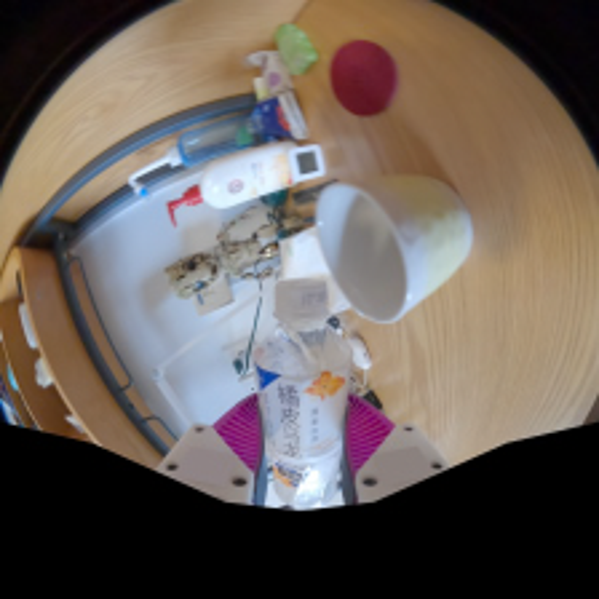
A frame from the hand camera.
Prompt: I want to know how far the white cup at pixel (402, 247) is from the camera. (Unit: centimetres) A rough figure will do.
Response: Depth: 10 centimeters.

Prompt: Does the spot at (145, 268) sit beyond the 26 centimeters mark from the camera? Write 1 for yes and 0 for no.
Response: 1

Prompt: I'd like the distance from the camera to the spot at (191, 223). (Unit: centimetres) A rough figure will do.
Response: Looks like 46 centimeters.

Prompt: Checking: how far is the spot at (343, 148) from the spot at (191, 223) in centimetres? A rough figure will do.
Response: About 39 centimeters, straight-line.

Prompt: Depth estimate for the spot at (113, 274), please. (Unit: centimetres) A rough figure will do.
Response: 41 centimeters from the camera.

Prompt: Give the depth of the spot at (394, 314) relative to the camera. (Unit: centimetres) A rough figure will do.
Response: Its depth is about 13 centimeters.

